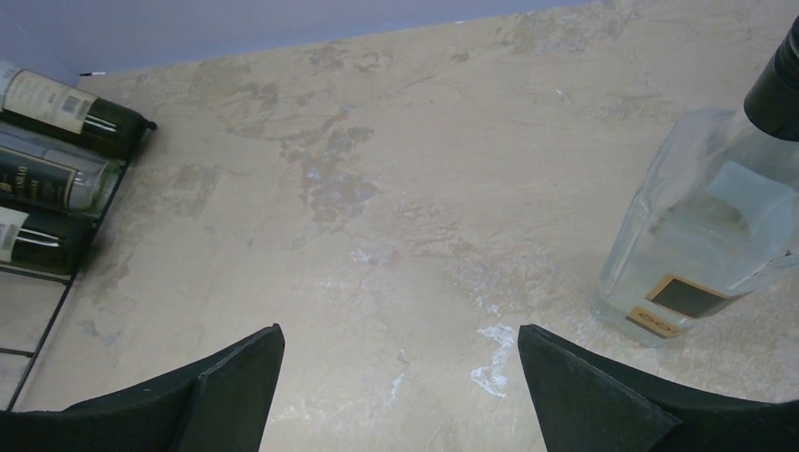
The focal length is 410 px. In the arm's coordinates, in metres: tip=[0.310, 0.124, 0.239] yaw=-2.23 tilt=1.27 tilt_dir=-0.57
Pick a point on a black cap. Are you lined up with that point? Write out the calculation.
Black cap: pixel (773, 98)
Where the gripper would land, going straight down: (476, 405)
Offset right in the picture: about 0.131 m
Offset up in the picture: about 0.059 m
Picture right, in the arm's axes = (cos(yaw), sin(yaw)) = (cos(-2.23), sin(-2.23)) = (-0.612, -0.790)
Picture up, in the arm's axes = (-sin(yaw), cos(yaw)) = (0.790, -0.612)
Move = offset right * picture right + offset up * picture up = 0.131 * (-0.612, -0.790) + 0.059 * (0.790, -0.612) = (-0.034, -0.140) m
New position = tip + move = (0.310, 0.124) + (-0.034, -0.140) = (0.276, -0.016) m
Distance to move = sqrt((-0.034)^2 + (-0.140)^2) = 0.144 m
Lined up (within 0.02 m)? 0.144 >= 0.02, so no
